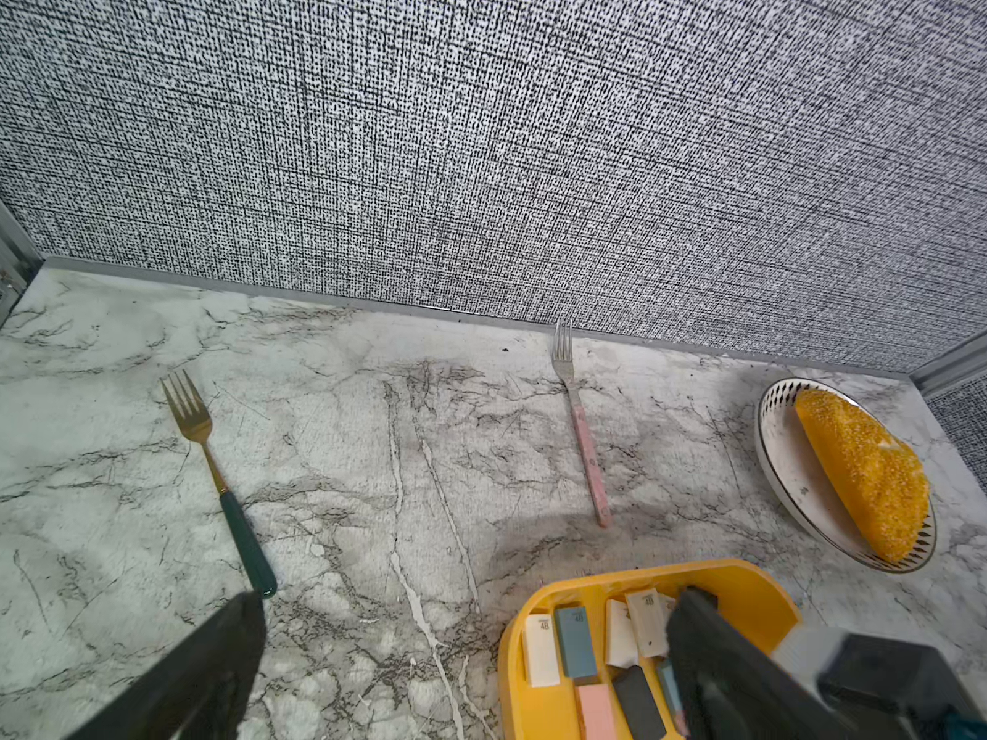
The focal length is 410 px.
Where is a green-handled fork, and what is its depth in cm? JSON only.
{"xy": [187, 404], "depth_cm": 35.0}
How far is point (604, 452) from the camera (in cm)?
42.1
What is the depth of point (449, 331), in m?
0.454
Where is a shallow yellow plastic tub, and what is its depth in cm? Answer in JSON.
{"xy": [759, 610], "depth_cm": 34.0}
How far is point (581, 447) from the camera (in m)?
0.414
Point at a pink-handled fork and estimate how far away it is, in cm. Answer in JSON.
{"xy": [561, 348], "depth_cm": 47.4}
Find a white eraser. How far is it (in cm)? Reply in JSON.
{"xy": [614, 605], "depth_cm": 33.2}
